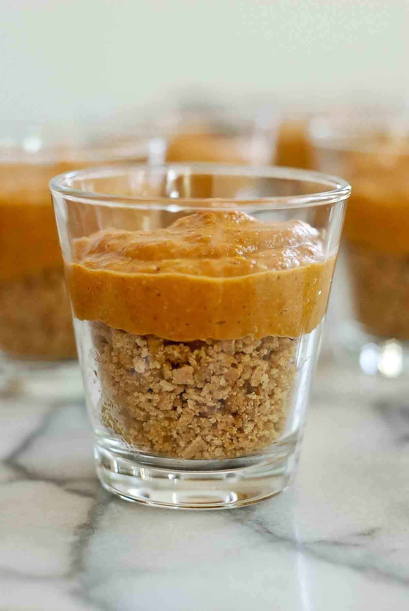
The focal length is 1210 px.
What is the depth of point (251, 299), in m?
0.29
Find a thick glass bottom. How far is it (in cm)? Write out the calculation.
Position in the image: (193, 478)
Edge pixels: (97, 476), (288, 478)
Span in the image = sqrt((288 - 97)^2 + (478 - 476)^2) = 191 px
True span: about 4.8 cm
Depth = focal length * true span / span in the image = 1210 * 4.8 / 191 = 30.4 cm
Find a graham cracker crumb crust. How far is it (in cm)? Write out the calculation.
Position in the image: (194, 392)
Edge pixels: (102, 385), (291, 398)
Span in the image = sqrt((291 - 102)^2 + (398 - 385)^2) = 189 px
True span: about 4.6 cm
Depth = focal length * true span / span in the image = 1210 * 4.6 / 189 = 29.4 cm
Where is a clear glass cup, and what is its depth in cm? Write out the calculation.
Position in the image: (197, 320)
Edge pixels: (194, 506), (201, 164)
Span in the image = sqrt((201 - 194)^2 + (506 - 164)^2) = 342 px
True span: about 8.4 cm
Depth = focal length * true span / span in the image = 1210 * 8.4 / 342 = 29.7 cm
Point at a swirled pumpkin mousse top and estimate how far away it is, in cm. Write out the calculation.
Position in the image: (203, 278)
Edge pixels: (68, 280), (330, 277)
Span in the image = sqrt((330 - 68)^2 + (280 - 277)^2) = 262 px
True span: about 6.3 cm
Depth = focal length * true span / span in the image = 1210 * 6.3 / 262 = 29.1 cm
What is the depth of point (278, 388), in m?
0.30
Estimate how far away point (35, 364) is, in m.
0.40
